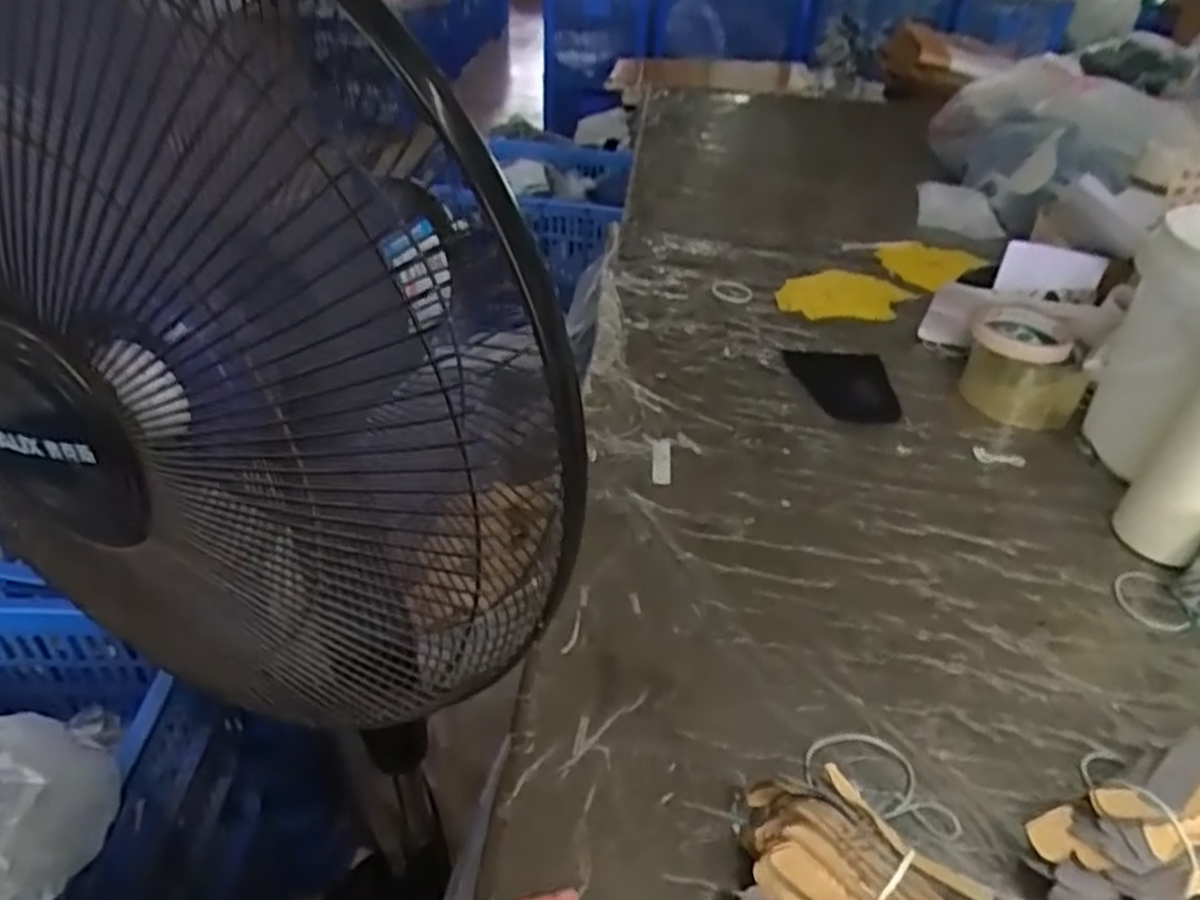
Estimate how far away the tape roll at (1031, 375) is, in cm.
76.5
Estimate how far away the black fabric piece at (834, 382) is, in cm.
77.7
